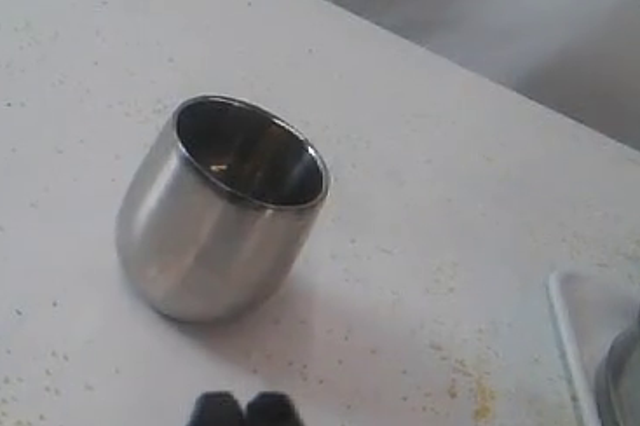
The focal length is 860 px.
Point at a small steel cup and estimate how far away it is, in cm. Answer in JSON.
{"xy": [227, 191], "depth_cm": 30.7}
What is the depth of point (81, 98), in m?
0.447
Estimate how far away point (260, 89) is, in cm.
54.1
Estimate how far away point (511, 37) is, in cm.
77.0
